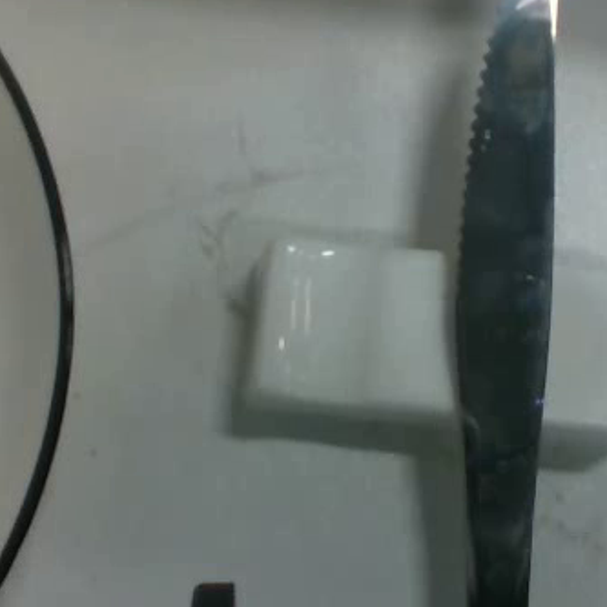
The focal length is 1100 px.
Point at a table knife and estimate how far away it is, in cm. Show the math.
Pixel: (509, 438)
Endpoints: (459, 381), (546, 384)
Size in the image = √((546 − 459)² + (384 − 381)²) = 87 px
Physical size ≈ 1.5 cm
Depth = focal length × physical size ÷ size in the image = 1100 × 1.5 ÷ 87 = 19.0 cm
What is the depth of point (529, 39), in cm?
21.0
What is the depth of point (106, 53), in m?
0.22
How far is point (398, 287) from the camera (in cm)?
20.2
